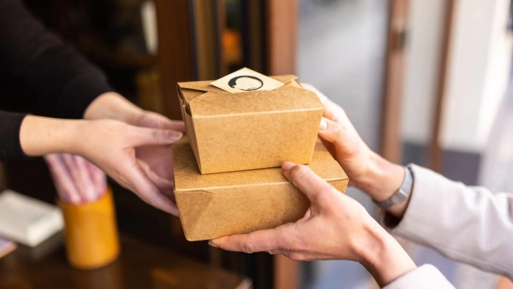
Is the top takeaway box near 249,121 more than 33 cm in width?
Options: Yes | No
No
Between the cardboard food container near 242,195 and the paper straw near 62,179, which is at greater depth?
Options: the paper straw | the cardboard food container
the paper straw
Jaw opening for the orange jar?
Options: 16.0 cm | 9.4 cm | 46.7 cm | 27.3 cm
9.4 cm
